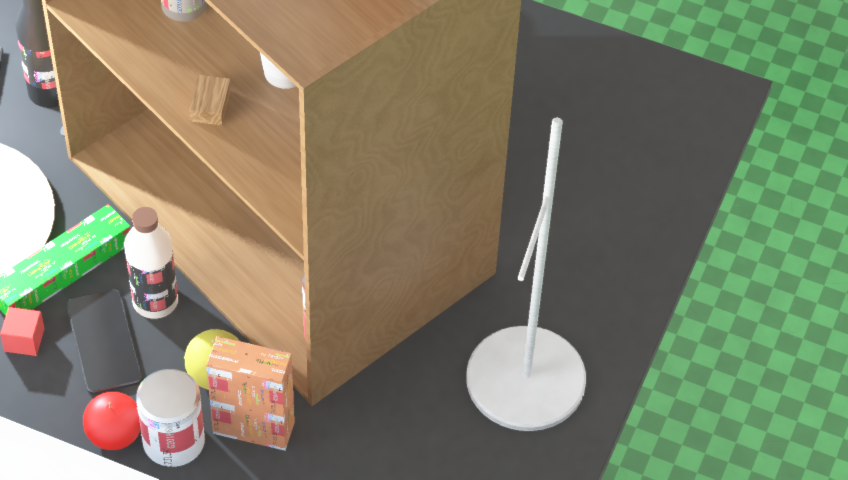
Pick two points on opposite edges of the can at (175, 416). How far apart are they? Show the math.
Real size ≈ 7.2 cm
Edge pixels: (140, 421), (201, 414)
Size in the image = sqrt((201 - 140)^2 + (421 - 414)^2) = 61 px
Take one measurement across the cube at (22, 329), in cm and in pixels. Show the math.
Real size ≈ 5.3 cm
Edge pixels: (19, 353), (25, 310)
Size in the image = sqrt((25 - 19)^2 + (353 - 310)^2) = 43 px
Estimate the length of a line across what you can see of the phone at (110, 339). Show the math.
Real size ≈ 6.7 cm
Edge pixels: (77, 348), (130, 335)
Size in the image = sqrt((130 - 77)^2 + (348 - 335)^2) = 55 px
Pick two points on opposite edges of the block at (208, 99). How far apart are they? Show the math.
Real size ≈ 4.0 cm
Edge pixels: (193, 96), (226, 104)
Size in the image = sqrt((226 - 193)^2 + (104 - 96)^2) = 34 px
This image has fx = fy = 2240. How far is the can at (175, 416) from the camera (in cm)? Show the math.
Depth = focal length * real size / size in the image = 2240 * 7.2 / 61 = 264.4 cm
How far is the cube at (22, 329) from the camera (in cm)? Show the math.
Depth = focal length * real size / size in the image = 2240 * 5.3 / 43 = 276.1 cm
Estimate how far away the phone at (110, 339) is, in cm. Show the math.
Depth = focal length * real size / size in the image = 2240 * 6.7 / 55 = 272.9 cm
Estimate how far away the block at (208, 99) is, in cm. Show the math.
Depth = focal length * real size / size in the image = 2240 * 4.0 / 34 = 263.5 cm
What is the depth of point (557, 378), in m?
2.750
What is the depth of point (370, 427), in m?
2.719
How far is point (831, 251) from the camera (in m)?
3.925
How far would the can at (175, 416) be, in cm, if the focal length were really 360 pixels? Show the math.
Depth = focal length * real size / size in the image = 360 * 7.2 / 61 = 42.5 cm
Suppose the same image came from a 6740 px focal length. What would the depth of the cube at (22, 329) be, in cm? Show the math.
Depth = focal length * real size / size in the image = 6740 * 5.3 / 43 = 830.7 cm
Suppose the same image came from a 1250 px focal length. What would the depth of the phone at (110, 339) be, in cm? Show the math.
Depth = focal length * real size / size in the image = 1250 * 6.7 / 55 = 152.3 cm
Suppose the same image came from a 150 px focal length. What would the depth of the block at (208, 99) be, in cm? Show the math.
Depth = focal length * real size / size in the image = 150 * 4.0 / 34 = 17.6 cm
